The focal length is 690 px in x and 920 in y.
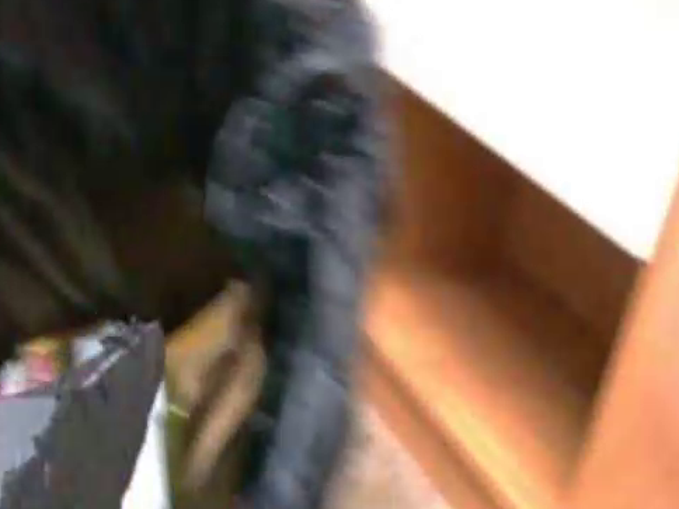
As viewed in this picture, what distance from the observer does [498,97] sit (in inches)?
21.58

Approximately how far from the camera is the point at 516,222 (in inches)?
37.31

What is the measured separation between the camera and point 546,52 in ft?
1.658

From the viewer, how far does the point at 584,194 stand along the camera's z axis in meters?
0.489

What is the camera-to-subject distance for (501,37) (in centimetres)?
54.0

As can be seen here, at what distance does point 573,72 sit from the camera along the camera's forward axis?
0.488m

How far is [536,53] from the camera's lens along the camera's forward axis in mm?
513

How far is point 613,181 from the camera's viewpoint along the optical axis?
1.533 feet
